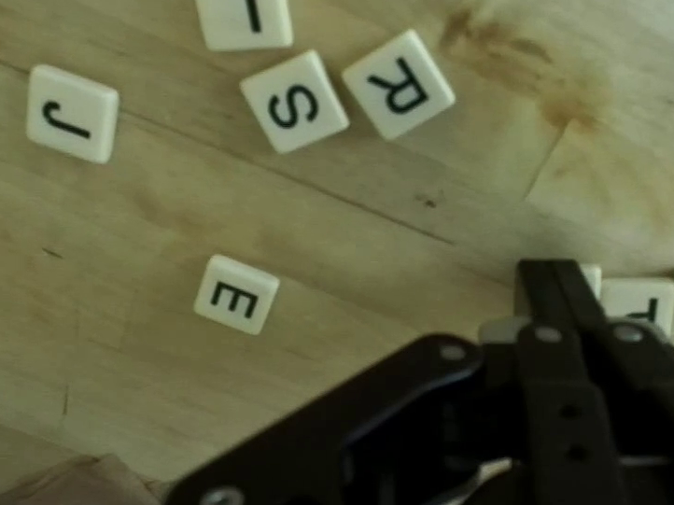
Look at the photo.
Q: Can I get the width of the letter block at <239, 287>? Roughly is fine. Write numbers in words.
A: Nineteen millimetres.
